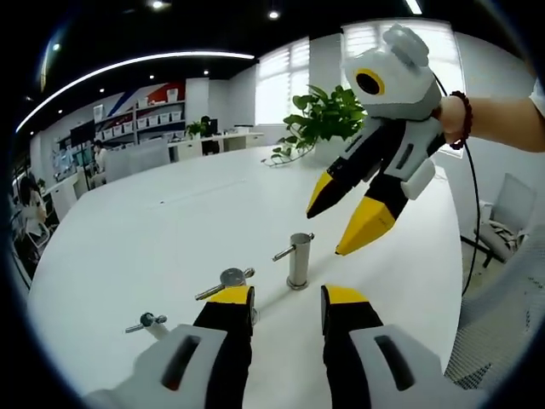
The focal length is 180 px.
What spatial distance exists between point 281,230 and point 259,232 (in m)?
0.037

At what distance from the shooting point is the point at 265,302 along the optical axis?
171 mm

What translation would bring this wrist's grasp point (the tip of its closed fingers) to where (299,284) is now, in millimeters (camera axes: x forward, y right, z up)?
(73, 13, -27)

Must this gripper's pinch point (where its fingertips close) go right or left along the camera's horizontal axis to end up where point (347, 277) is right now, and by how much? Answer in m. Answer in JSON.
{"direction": "right", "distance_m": 0.073}

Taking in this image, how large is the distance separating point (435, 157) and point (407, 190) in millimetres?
2130

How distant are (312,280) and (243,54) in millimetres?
4391

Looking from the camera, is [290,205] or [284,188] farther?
[284,188]

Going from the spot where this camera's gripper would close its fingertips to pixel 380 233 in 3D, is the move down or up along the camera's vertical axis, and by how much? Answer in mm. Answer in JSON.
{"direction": "up", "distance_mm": 40}

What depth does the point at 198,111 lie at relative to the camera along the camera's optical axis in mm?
4105

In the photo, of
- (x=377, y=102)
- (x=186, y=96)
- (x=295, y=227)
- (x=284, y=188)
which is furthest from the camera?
(x=186, y=96)

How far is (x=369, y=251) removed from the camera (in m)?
0.243

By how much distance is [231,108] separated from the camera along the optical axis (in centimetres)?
456.0

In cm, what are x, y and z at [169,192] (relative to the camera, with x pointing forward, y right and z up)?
(44.5, -33.3, 4.3)

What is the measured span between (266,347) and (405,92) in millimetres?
234

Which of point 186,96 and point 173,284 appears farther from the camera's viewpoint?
point 186,96

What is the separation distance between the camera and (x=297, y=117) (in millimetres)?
662

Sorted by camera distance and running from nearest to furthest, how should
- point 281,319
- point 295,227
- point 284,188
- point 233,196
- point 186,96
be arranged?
point 281,319 → point 295,227 → point 233,196 → point 284,188 → point 186,96

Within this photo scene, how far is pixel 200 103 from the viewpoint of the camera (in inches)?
159.70

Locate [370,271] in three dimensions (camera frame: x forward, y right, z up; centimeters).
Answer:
(20.7, 11.3, -8.3)

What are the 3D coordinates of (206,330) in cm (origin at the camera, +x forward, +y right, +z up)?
(5.9, -3.4, -5.3)

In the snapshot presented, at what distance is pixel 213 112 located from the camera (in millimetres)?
4392

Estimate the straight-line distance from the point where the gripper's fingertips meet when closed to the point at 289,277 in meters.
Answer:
0.077

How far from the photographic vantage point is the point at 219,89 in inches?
167.57

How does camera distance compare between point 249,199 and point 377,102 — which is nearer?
point 377,102

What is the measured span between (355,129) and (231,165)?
53.8 cm

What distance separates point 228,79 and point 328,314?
6.032m

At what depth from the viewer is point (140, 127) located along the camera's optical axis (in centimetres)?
314.4
